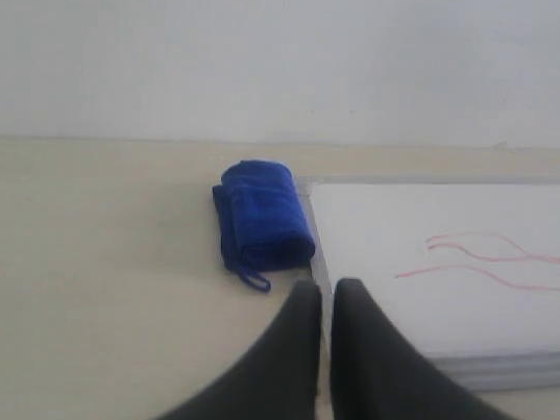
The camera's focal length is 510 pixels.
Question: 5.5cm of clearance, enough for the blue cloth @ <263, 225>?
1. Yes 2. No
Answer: 2.

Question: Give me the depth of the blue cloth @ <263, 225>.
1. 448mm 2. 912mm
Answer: 1.

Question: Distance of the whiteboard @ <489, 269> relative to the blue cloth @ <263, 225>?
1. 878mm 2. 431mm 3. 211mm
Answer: 3.

